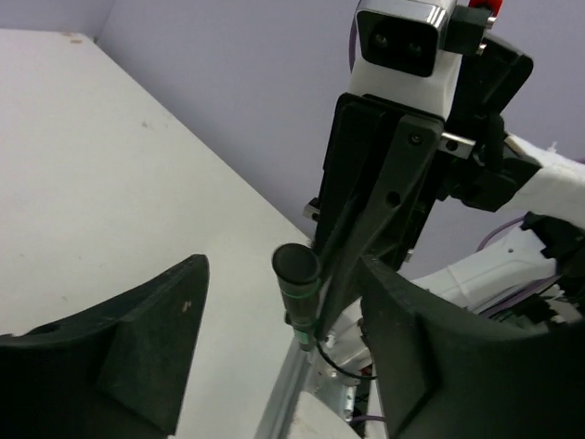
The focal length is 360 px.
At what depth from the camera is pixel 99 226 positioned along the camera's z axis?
0.474 metres

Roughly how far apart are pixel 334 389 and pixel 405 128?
0.461m

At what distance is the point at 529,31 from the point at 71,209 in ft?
2.471

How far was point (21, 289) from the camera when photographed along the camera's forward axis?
365mm

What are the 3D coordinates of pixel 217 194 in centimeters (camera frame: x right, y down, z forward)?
(-14.2, -4.8, 69.4)

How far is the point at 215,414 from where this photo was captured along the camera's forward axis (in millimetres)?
411

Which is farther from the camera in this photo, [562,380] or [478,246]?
[478,246]

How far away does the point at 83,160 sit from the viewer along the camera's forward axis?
530 mm

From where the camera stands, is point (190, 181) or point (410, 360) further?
point (190, 181)

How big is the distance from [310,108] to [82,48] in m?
0.467

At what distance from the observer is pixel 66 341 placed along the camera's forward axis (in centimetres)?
6.3

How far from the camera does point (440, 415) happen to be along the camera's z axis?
0.070 metres

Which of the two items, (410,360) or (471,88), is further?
(471,88)

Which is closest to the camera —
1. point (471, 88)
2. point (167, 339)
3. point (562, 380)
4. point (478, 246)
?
point (562, 380)

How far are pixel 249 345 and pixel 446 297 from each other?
27.7cm

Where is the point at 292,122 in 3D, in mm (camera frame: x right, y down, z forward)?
(1, -202, 762)

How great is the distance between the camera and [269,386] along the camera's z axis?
48.3 cm

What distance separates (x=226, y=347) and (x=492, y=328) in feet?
1.482

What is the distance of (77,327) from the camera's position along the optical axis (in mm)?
76

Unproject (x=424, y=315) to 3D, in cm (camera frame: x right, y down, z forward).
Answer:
(3.1, 2.2, 8.3)

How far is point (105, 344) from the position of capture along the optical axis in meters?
0.071

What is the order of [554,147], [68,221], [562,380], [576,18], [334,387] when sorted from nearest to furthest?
1. [562,380]
2. [68,221]
3. [334,387]
4. [576,18]
5. [554,147]

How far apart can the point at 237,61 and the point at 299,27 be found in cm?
14.5
